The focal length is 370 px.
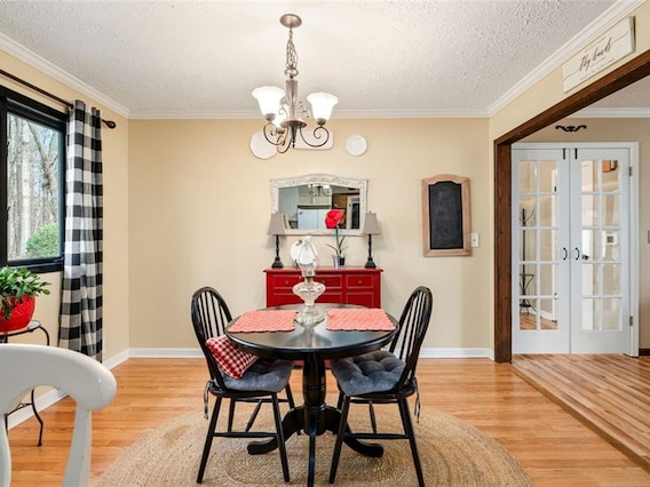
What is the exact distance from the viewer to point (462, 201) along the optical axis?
147 inches

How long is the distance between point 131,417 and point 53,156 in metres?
2.06

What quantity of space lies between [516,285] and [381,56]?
2.54 m

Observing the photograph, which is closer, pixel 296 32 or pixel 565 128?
pixel 296 32

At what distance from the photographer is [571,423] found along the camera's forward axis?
7.98 feet

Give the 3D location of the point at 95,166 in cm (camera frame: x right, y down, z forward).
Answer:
(-190, -64, 305)

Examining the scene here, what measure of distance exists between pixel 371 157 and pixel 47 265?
9.48ft

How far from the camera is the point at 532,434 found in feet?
7.50

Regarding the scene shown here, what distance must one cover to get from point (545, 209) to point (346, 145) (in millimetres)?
2061

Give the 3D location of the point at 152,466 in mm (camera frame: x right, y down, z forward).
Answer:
(-899, 1165, 1925)

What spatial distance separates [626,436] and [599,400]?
531mm

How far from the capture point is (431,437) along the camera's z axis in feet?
7.34

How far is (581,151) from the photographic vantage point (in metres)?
3.73

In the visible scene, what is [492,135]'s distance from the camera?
3.67m

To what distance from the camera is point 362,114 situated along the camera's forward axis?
3677mm

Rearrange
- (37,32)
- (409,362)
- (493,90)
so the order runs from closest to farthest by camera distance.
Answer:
(409,362)
(37,32)
(493,90)

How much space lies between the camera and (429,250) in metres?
3.73

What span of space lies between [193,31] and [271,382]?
206 cm

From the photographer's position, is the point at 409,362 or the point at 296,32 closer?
the point at 409,362

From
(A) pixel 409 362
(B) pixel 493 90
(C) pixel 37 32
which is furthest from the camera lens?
(B) pixel 493 90

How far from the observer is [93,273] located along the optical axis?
2.95 metres

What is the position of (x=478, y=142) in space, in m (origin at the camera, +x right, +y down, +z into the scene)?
(1.52, -1.00, 3.75)

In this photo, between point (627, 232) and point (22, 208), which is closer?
point (22, 208)
